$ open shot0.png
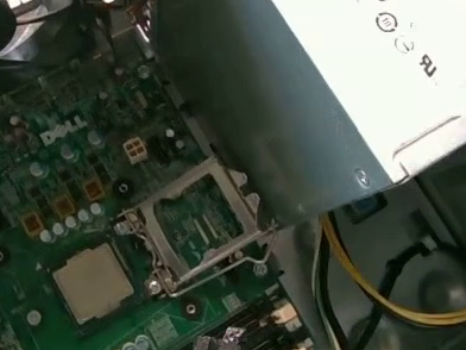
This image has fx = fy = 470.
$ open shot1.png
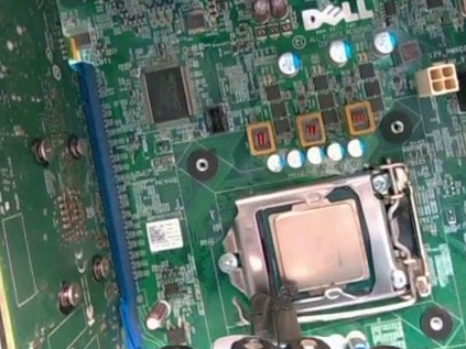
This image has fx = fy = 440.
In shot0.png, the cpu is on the left.
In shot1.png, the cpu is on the right.
